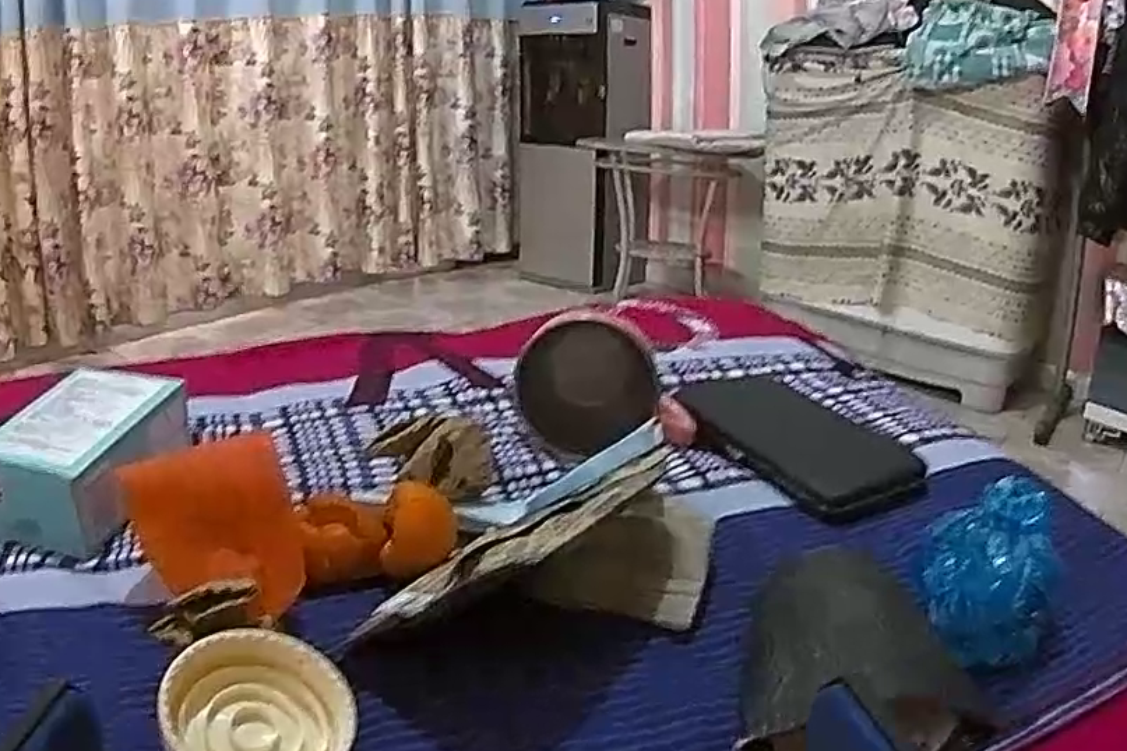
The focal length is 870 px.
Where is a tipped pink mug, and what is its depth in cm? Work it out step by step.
Pixel: (594, 391)
Edges: (514, 392), (659, 374)
Apparent size = sqrt((659 - 514)^2 + (392 - 374)^2) = 146 px
Physical size: about 7.7 cm
Depth = focal length * physical size / apparent size = 870 * 7.7 / 146 = 45.9 cm
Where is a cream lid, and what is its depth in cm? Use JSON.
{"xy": [257, 716], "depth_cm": 25.3}
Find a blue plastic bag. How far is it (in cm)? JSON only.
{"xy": [992, 573], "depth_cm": 27.9}
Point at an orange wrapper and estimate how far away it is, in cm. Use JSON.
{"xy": [211, 524], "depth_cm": 32.4}
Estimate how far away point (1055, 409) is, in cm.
176.0
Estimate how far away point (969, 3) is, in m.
1.65
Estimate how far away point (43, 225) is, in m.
2.13
